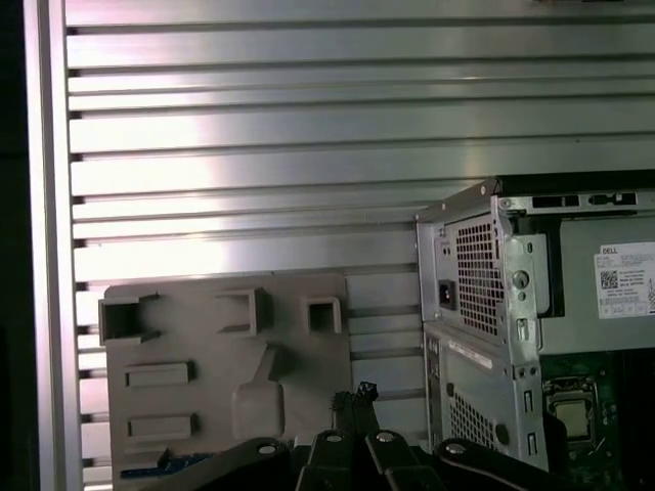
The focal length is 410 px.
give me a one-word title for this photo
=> workbench
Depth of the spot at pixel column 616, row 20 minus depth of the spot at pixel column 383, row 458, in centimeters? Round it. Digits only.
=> 29
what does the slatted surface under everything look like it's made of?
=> shiny metal, maybe aluminium
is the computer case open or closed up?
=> it's open, with the inside showing.
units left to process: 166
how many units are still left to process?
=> there are 166 units left to process.
